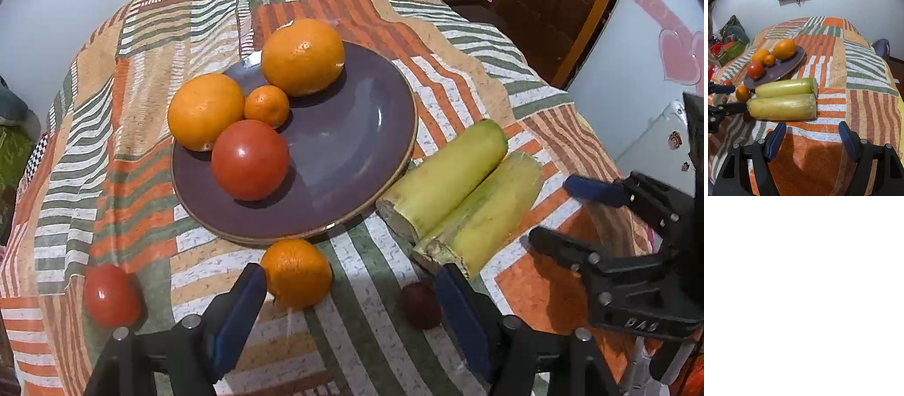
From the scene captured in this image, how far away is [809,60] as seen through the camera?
219 millimetres

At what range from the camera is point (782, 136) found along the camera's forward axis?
99 mm

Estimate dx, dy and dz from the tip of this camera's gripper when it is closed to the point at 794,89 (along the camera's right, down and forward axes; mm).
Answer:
(-28, -53, 19)

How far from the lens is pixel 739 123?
0.149 meters

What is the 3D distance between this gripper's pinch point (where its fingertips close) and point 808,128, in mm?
8

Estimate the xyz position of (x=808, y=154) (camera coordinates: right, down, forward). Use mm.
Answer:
(2, 73, 106)

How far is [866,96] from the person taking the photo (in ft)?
0.460

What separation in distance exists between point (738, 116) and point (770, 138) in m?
0.138

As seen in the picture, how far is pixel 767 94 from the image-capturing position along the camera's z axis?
0.493 ft

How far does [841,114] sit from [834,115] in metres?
0.010

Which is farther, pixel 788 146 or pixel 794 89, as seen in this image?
pixel 794 89

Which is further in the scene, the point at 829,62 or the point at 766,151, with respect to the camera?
the point at 829,62

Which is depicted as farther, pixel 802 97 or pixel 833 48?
pixel 833 48

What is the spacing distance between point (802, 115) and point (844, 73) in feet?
0.380

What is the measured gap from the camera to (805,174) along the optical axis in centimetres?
8.8

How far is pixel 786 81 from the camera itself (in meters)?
0.155

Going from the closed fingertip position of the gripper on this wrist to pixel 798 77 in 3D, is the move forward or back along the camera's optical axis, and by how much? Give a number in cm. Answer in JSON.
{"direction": "forward", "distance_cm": 6.2}

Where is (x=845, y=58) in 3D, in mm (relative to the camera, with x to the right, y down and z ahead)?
(95, -98, 201)

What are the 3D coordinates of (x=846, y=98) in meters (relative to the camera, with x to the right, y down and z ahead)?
(0.068, 0.000, 0.146)

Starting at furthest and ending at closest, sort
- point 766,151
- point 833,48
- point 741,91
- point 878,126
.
point 833,48 → point 741,91 → point 878,126 → point 766,151

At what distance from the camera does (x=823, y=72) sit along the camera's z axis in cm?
18.2

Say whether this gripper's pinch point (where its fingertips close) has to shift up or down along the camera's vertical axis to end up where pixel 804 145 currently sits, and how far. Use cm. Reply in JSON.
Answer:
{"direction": "down", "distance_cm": 2.4}

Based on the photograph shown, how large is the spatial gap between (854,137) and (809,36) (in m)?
0.387

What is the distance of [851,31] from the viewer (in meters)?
0.336

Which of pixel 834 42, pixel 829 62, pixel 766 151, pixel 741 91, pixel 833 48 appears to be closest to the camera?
pixel 766 151

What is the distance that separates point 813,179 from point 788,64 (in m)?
0.244

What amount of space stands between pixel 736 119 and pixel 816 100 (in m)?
0.174
